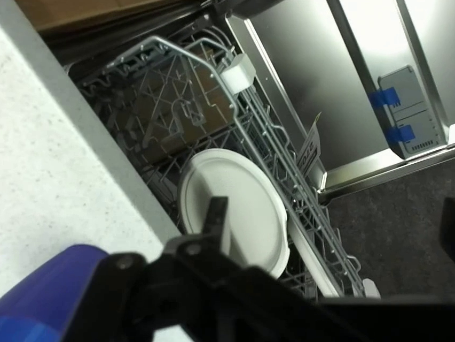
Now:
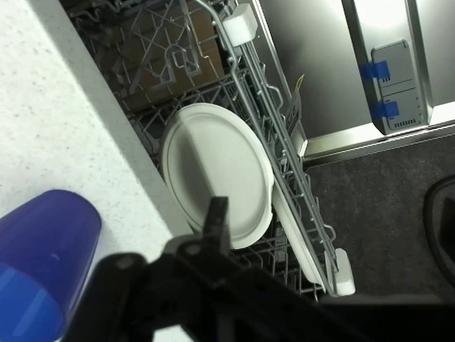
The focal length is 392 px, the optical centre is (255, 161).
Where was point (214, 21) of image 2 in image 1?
[212, 74]
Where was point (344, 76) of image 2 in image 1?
[355, 106]
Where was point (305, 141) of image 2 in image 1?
[325, 174]
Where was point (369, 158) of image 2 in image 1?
[393, 184]
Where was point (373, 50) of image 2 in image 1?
[379, 78]
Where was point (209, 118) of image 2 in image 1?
[219, 162]
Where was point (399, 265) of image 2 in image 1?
[441, 293]
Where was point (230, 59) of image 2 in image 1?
[231, 106]
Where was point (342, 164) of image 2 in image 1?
[367, 192]
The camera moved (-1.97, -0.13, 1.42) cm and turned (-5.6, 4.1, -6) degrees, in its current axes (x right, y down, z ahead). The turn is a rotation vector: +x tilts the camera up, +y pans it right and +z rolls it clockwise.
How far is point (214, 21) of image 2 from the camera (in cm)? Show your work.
In image 1: (212, 74)
Lens distortion: small
Without the rotation = (212, 74) rotated by (5.6, -4.1, 6) degrees = (194, 26)
Disparity in x = 194 - 214 = -20 px
Pixels from centre = 194 - 255 = -61 px
Depth = (focal length * move right - pixels from centre * move ahead) / disparity = (392 * (-1.97) - (-61) * 1.42) / (-20) = (-772.24 - (-86.62)) / (-20) = -685.62 / (-20) = 34.3 cm
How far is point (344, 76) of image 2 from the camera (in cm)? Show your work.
In image 1: (355, 106)
Lens distortion: small
Without the rotation = (355, 106) rotated by (5.6, -4.1, 6) degrees = (334, 77)
Disparity in x = 334 - 344 = -10 px
Pixels from centre = 334 - 255 = 79 px
Depth = (focal length * move right - pixels from centre * move ahead) / disparity = (392 * (-1.97) - 79 * 1.42) / (-10) = (-772.24 - 112.18) / (-10) = -884.42 / (-10) = 88.4 cm
